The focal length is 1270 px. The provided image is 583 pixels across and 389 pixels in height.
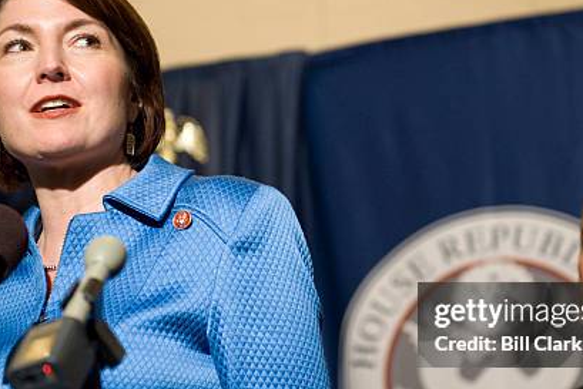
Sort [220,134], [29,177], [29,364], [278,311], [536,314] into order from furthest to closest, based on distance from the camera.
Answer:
[220,134] > [536,314] > [29,177] > [278,311] > [29,364]

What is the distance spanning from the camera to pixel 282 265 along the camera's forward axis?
60.1 inches

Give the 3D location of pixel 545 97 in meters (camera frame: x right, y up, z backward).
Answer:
(0.89, 0.34, -4.44)

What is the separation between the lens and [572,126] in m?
4.37

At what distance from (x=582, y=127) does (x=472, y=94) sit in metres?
0.43

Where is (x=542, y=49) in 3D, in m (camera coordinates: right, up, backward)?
(0.89, 0.52, -4.51)

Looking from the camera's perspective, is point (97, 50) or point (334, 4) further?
point (334, 4)

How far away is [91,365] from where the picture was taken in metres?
1.18

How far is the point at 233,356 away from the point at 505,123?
3.16m

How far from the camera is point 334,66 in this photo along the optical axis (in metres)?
4.85

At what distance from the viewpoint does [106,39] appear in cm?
172

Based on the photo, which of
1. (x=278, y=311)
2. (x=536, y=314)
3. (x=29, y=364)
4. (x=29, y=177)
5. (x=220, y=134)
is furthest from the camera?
(x=220, y=134)

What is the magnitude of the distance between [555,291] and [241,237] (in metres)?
2.78

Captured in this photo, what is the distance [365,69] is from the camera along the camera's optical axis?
4776 mm

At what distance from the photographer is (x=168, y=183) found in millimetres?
1643

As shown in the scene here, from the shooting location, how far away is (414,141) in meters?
4.59

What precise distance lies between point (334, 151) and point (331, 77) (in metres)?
0.30

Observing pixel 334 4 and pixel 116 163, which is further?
pixel 334 4

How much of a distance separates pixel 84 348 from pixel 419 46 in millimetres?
3674

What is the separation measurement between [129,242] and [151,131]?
0.26 meters

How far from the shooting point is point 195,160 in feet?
15.7

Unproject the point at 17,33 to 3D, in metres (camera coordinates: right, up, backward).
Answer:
(-0.37, 0.22, -1.73)

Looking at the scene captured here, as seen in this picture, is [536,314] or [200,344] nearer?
[200,344]
